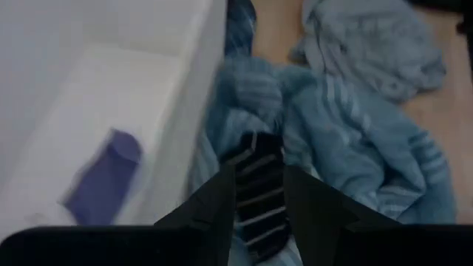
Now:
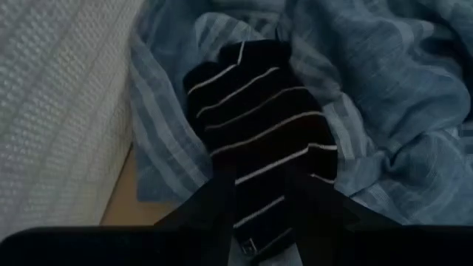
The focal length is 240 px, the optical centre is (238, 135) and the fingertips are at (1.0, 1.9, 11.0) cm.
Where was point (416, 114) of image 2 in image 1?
[351, 183]
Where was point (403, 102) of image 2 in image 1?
[344, 175]
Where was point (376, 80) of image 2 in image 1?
[329, 161]
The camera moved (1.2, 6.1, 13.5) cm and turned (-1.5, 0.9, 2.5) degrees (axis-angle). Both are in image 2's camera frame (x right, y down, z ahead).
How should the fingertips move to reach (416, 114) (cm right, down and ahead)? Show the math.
In image 1: (351, 183)
Lens distortion: small
Corrected for the turn = (351, 183) rotated by (1.5, -0.9, -2.5) degrees = (348, 171)
Parallax in x = 348 - 416 = -68 px
Pixels from centre = 348 - 238 = 110 px
Depth = (focal length × move right - pixels from centre × move ahead) / parallax = (240 × 1.2 - 110 × 13.5) / (-68) = (288 - 1485) / (-68) = -1197 / (-68) = 17.6 cm
Right of the camera ≈ 13.3 cm
Down from the camera ≈ -1.6 cm
Offset = (right, down, depth) - fingertips = (13.3, -1.6, 17.6) - (1.0, 1.9, 11.0) = (12.3, -3.5, 6.6) cm
Between the fingers? no
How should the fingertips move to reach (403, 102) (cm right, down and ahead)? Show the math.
In image 1: (344, 175)
Lens distortion: small
Corrected for the turn = (344, 175) rotated by (1.5, -0.9, -2.5) degrees = (341, 164)
Parallax in x = 341 - 403 = -62 px
Pixels from centre = 341 - 238 = 103 px
Depth = (focal length × move right - pixels from centre × move ahead) / parallax = (240 × 1.2 - 103 × 13.5) / (-62) = (288 - 1390.5) / (-62) = -1102.5 / (-62) = 17.8 cm
Right of the camera = (x - centre x) × depth / focal length = (403 - 238) × 17.8 / 240 = 12.2 cm
Down from the camera = (y - centre y) × depth / focal length = (102 - 135) × 17.8 / 240 = -2.4 cm
Offset = (right, down, depth) - fingertips = (12.2, -2.4, 17.8) - (1.0, 1.9, 11.0) = (11.2, -4.3, 6.8) cm
Between the fingers? no
